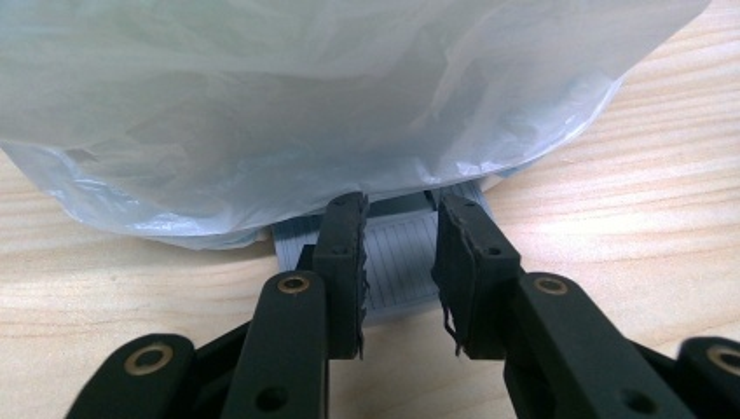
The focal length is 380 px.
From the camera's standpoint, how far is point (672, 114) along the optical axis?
0.516 feet

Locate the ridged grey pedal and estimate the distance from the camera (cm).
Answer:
(397, 254), 10.2 cm

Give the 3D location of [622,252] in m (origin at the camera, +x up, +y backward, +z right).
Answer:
(-0.014, -0.122, 0.082)

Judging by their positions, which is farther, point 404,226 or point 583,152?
point 583,152

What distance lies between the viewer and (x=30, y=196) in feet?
0.468

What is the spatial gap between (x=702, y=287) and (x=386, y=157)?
10.6 cm

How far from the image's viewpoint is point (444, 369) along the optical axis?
103 millimetres

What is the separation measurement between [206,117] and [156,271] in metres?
0.076

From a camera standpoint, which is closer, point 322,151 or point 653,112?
point 322,151

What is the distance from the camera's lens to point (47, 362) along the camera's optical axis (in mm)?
108

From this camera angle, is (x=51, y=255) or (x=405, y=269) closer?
(x=405, y=269)

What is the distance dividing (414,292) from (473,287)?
0.028 m

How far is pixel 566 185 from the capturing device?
0.138m

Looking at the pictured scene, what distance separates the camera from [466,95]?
80 mm

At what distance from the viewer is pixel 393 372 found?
10.3cm

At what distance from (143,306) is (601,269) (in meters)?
0.143

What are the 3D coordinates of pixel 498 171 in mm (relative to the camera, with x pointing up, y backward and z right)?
(10, -97, 33)

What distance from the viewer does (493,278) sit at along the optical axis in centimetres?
7.3
